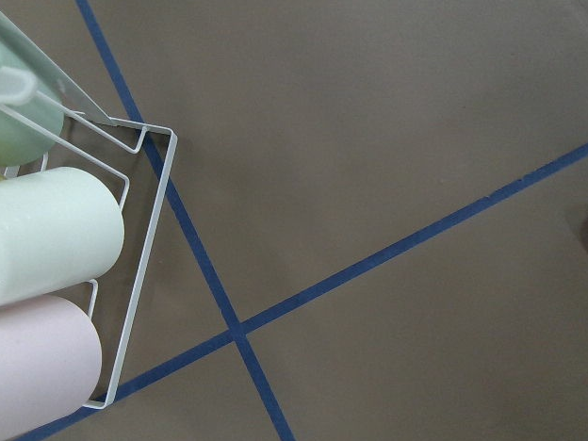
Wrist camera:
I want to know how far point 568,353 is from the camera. 34.2 cm.
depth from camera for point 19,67 25.5 cm.
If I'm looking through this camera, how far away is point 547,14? 39.6 cm.
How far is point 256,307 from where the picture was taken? 35.4 cm.
